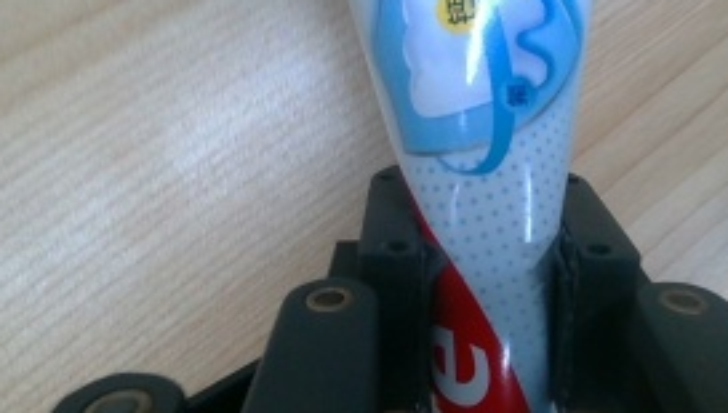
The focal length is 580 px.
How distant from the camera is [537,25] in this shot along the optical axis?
7.6 cm

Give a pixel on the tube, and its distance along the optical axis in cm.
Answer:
(473, 75), 7.7 cm

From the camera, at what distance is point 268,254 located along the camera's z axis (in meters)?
0.14

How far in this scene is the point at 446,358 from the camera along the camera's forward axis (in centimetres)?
8.5

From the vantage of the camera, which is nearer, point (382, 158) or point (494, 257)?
point (494, 257)

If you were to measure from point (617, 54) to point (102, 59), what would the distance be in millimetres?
120

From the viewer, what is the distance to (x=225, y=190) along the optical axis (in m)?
0.14

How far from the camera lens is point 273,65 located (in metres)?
0.14

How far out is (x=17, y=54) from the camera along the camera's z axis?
0.446 ft

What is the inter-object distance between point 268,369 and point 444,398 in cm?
3.3

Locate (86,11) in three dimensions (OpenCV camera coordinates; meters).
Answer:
(-0.060, -0.043, 0.136)

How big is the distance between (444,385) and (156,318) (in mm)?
79

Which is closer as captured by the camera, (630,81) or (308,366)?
(308,366)

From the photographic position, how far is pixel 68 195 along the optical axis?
13.7 cm

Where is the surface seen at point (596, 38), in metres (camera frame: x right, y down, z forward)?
(0.058, -0.042, 0.138)

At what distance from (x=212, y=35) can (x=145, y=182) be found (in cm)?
3.6

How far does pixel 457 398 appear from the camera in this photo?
0.09m

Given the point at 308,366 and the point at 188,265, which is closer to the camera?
the point at 308,366
